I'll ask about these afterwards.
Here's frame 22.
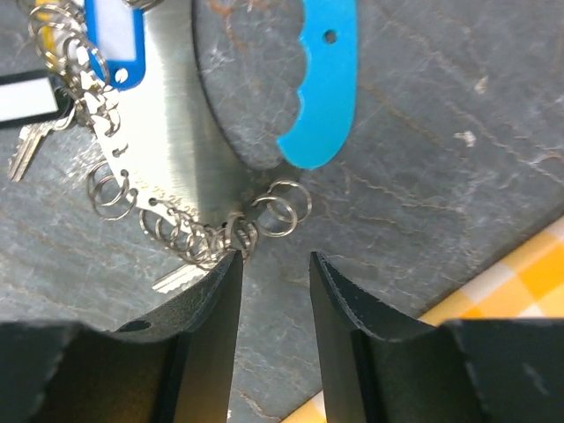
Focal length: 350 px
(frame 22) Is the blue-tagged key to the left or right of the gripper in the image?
Left
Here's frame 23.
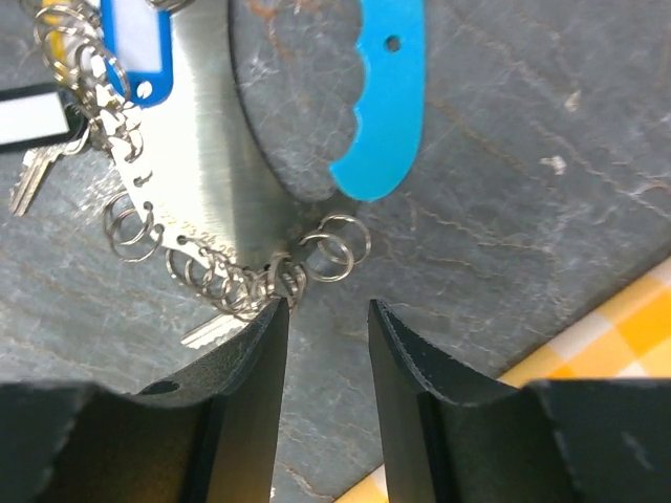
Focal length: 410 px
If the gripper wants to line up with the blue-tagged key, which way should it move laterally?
Left
